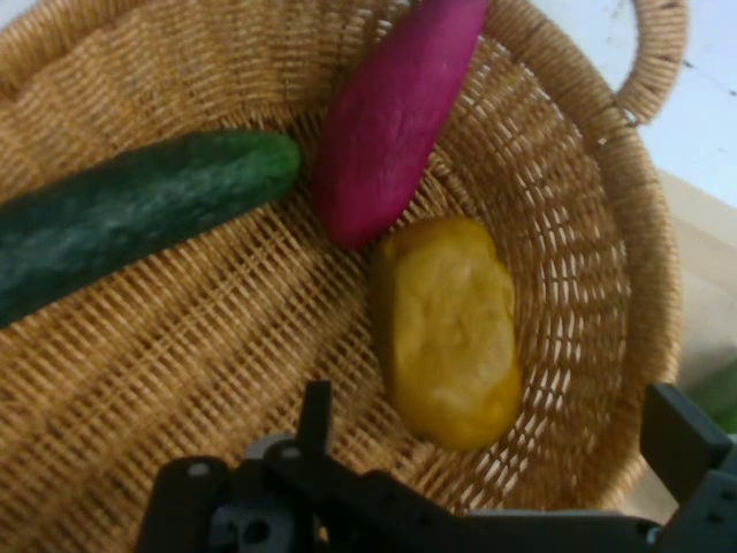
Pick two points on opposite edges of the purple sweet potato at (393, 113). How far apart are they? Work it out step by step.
Actual size ≈ 4.3 cm
Opposite edges: (342, 92), (438, 133)
Size in pixels = √((438 - 342)² + (133 - 92)²) = 104 px
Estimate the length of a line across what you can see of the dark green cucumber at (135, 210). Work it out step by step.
Actual size ≈ 3.6 cm
Opposite edges: (112, 159), (155, 251)
Size in pixels = √((155 - 112)² + (251 - 159)²) = 102 px
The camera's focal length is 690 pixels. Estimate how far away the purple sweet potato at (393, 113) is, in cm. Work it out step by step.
Depth = focal length × actual size / size in pixels = 690 × 4.3 / 104 = 28.5 cm
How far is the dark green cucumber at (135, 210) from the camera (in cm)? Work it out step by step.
Depth = focal length × actual size / size in pixels = 690 × 3.6 / 102 = 24.4 cm
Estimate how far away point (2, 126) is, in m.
0.261
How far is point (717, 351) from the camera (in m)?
0.340
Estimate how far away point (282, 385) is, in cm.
29.7
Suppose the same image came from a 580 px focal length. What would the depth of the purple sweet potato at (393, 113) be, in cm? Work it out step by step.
Depth = focal length × actual size / size in pixels = 580 × 4.3 / 104 = 24.0 cm
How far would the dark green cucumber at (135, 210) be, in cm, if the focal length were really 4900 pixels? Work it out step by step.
Depth = focal length × actual size / size in pixels = 4900 × 3.6 / 102 = 172.9 cm
